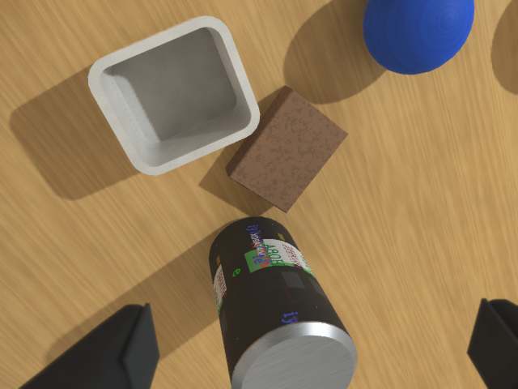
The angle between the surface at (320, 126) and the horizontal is 0 degrees.
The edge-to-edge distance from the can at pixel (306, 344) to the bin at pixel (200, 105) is 7.0 centimetres.
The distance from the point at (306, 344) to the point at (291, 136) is 12.7 centimetres.
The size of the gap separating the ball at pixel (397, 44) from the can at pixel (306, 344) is 12.5 centimetres.
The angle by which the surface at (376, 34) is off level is 76 degrees.
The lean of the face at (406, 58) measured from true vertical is 38 degrees.
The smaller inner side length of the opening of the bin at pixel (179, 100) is 5.4 centimetres.
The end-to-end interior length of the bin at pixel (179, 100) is 6.3 centimetres.
